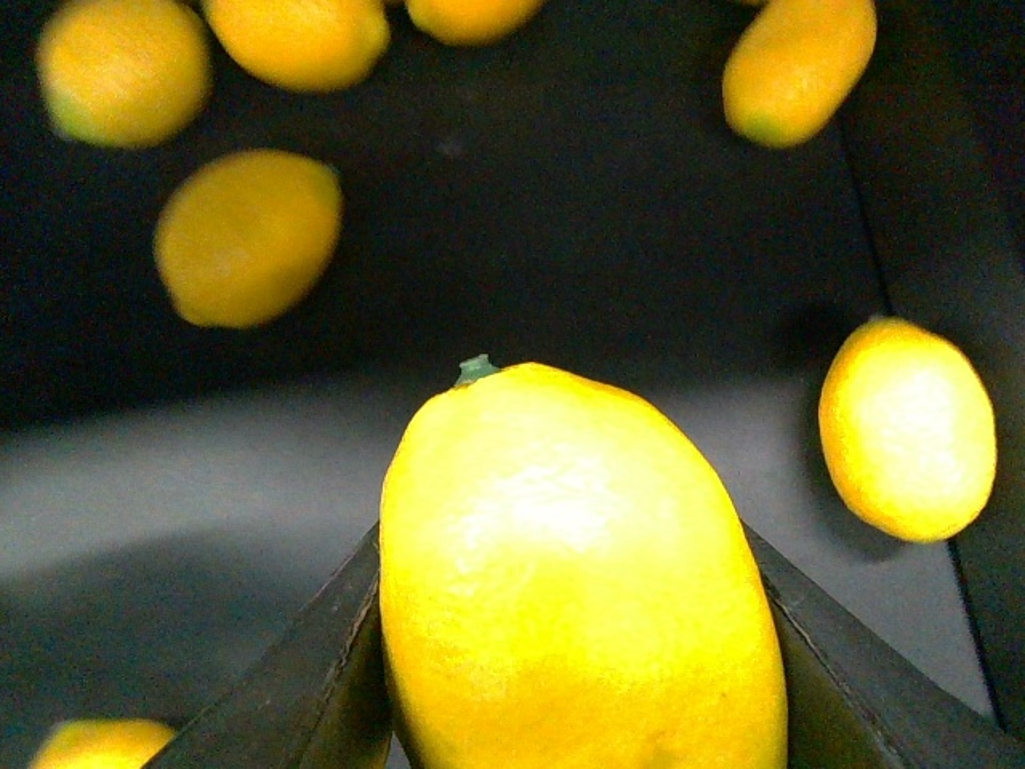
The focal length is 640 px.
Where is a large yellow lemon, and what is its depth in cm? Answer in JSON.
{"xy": [577, 593], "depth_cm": 6.8}
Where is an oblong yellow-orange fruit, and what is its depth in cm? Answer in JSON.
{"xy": [798, 64], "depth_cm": 28.4}
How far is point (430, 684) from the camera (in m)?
0.069
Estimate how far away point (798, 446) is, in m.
0.268
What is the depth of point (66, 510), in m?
0.284
